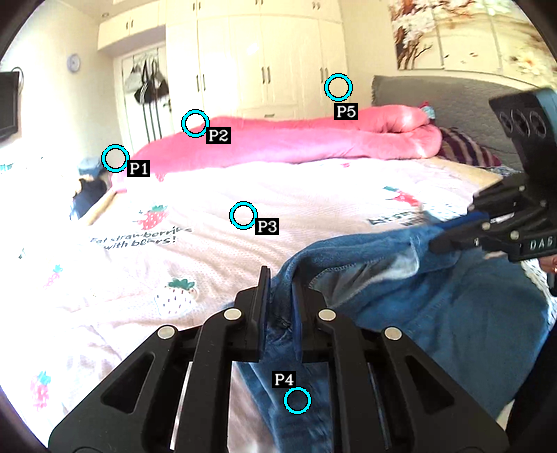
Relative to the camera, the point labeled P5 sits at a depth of 2446 mm.
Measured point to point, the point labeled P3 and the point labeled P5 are 2879 mm apart.
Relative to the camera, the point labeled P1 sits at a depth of 2214 mm.
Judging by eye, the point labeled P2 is 2258 mm from the camera.
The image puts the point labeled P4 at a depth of 120 mm.
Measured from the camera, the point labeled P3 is 413 mm away.
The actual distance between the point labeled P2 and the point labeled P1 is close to 1275 mm.
